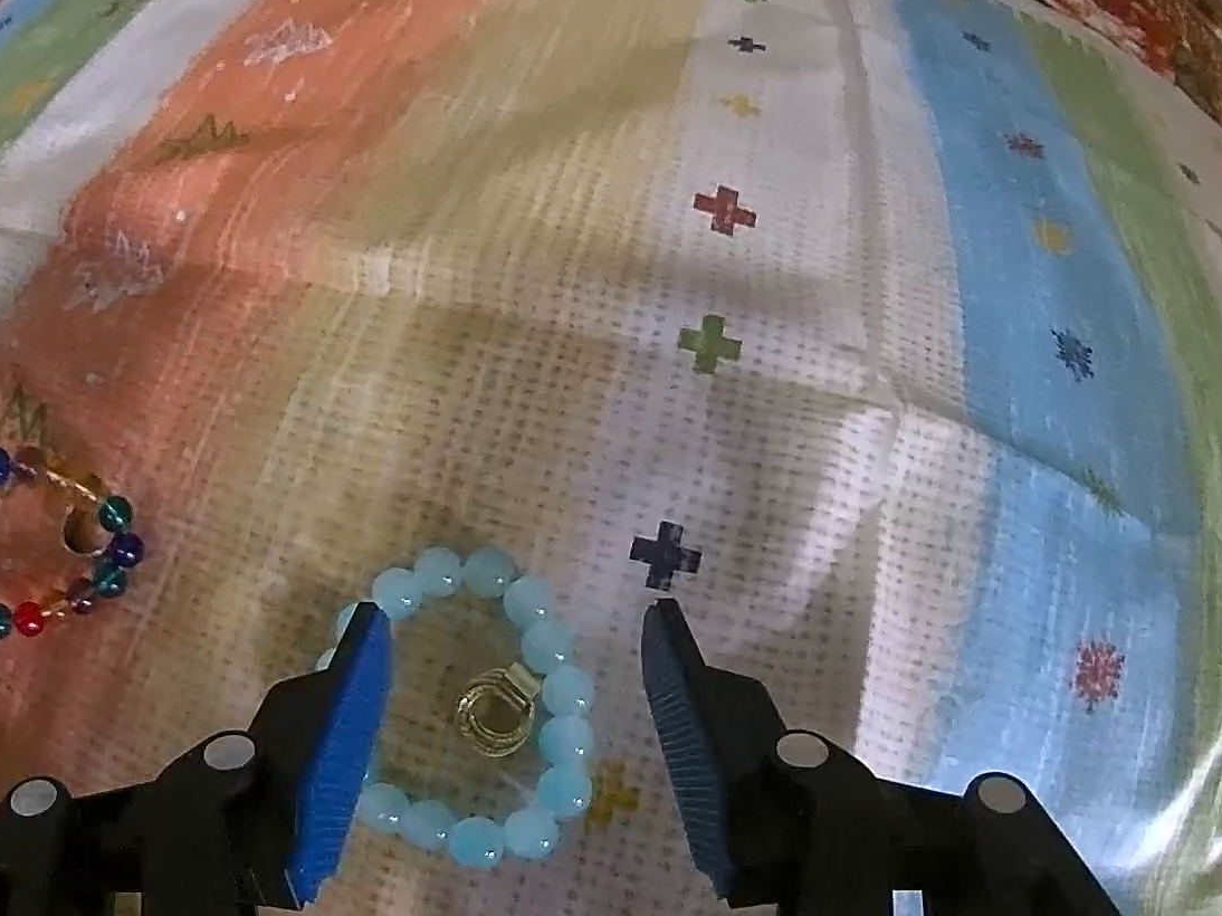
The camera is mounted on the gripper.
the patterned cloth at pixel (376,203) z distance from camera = 198 mm.
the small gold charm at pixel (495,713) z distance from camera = 141 mm.
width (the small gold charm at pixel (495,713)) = 17 mm.
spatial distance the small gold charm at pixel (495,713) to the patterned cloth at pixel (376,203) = 150 mm.
